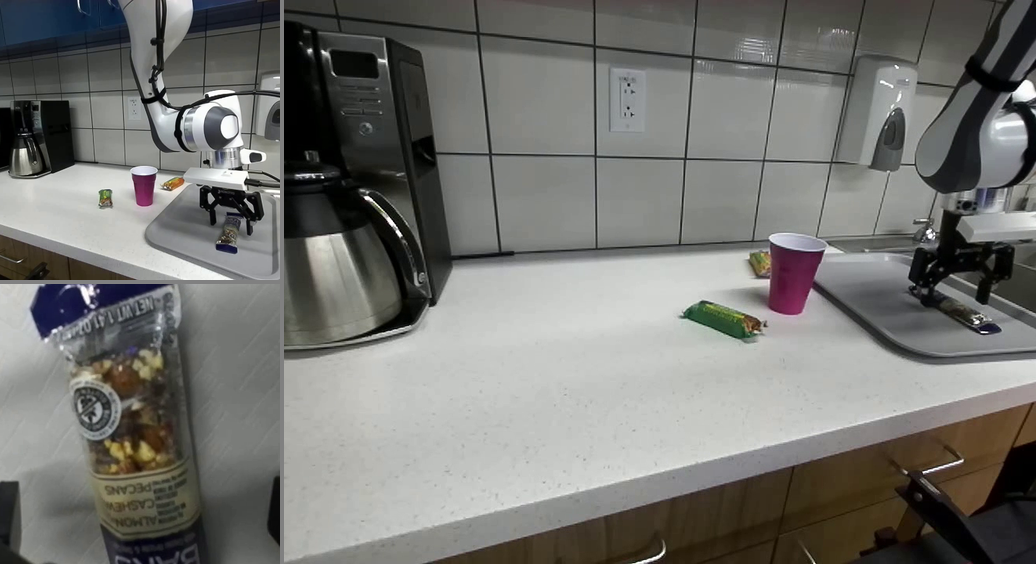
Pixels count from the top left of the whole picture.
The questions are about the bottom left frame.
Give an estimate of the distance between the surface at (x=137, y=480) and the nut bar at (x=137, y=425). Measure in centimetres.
1.9 centimetres.
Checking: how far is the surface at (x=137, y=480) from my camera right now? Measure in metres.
0.152 metres.
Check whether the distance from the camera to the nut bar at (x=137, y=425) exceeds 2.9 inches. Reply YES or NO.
YES.
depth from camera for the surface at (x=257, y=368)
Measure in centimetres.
16.3 centimetres.
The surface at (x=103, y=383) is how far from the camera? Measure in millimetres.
144 millimetres.
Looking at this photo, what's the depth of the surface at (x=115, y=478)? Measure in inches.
6.0 inches.
